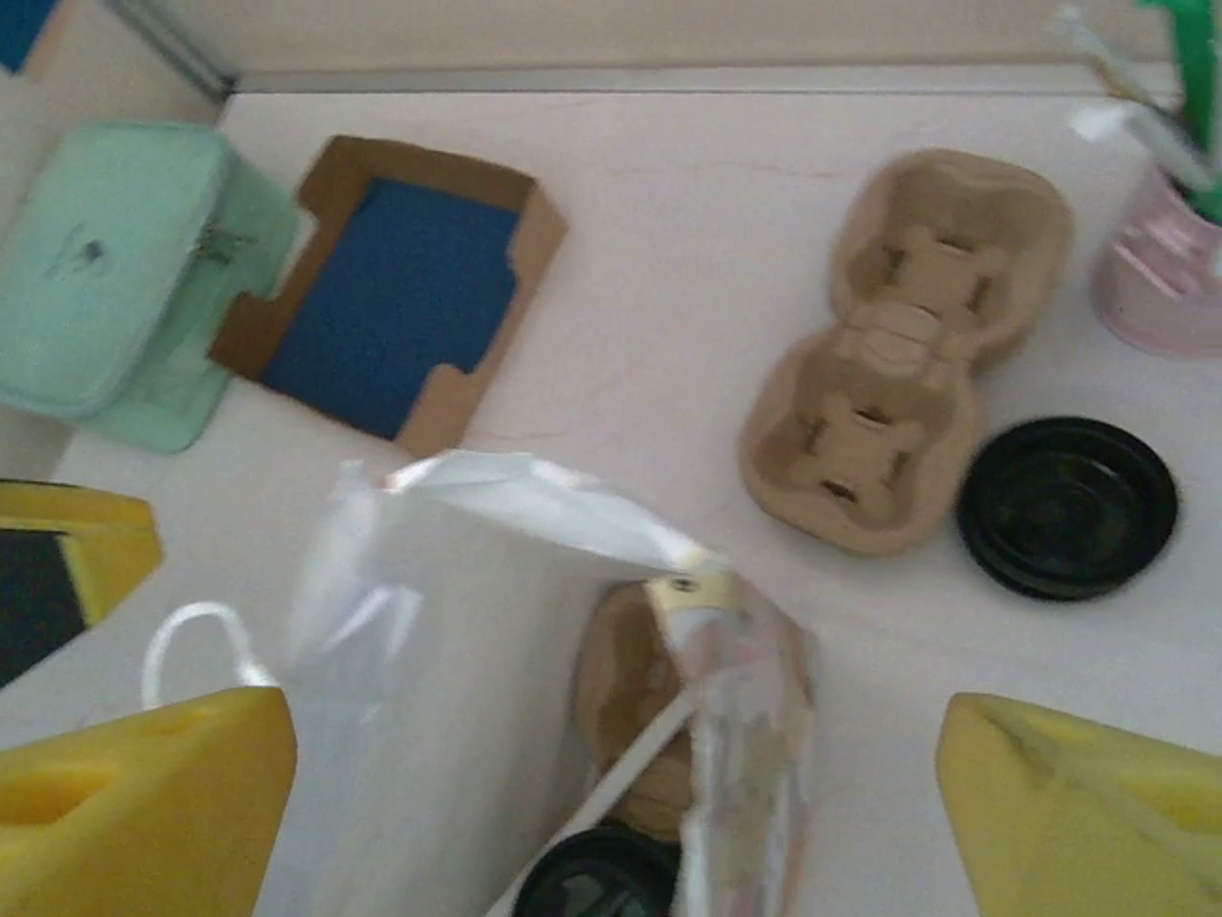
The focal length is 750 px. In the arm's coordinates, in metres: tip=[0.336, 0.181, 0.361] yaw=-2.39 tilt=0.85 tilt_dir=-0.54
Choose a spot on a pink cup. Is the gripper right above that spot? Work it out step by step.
Pink cup: at (1156, 285)
Going straight down, the gripper lands at: (744, 727)
Error right in the picture ≈ 0.182 m
Error up in the picture ≈ 0.199 m
Picture right, in the arm's axes = (cos(yaw), sin(yaw)) = (cos(-2.39), sin(-2.39)) = (-0.731, -0.683)
Picture up, in the arm's axes = (-sin(yaw), cos(yaw)) = (0.683, -0.731)
Move = error right × picture right + error up × picture up = 0.182 × (-0.731, -0.683) + 0.199 × (0.683, -0.731) = (0.003, -0.270) m
New position = tip + move = (0.336, 0.181) + (0.003, -0.270) = (0.339, -0.089) m
Length of the move = √(0.003² + (-0.270)²) = 0.270 m
Lined up (within 0.02 m)? 0.270 ≥ 0.02, so no
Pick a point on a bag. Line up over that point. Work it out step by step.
Bag: at (455, 577)
Going straight down, the gripper lands at: (744, 727)
Error right in the picture ≈ -0.109 m
Error up in the picture ≈ 0.052 m
Picture right, in the arm's axes = (cos(yaw), sin(yaw)) = (cos(-2.39), sin(-2.39)) = (-0.731, -0.683)
Picture up, in the arm's axes = (-sin(yaw), cos(yaw)) = (0.683, -0.731)
Move = error right × picture right + error up × picture up = -0.109 × (-0.731, -0.683) + 0.052 × (0.683, -0.731) = (0.115, 0.036) m
New position = tip + move = (0.336, 0.181) + (0.115, 0.036) = (0.451, 0.217) m
Length of the move = √(0.115² + 0.036²) = 0.121 m
Lined up already (within 0.02 m)? 0.121 ≥ 0.02, so no
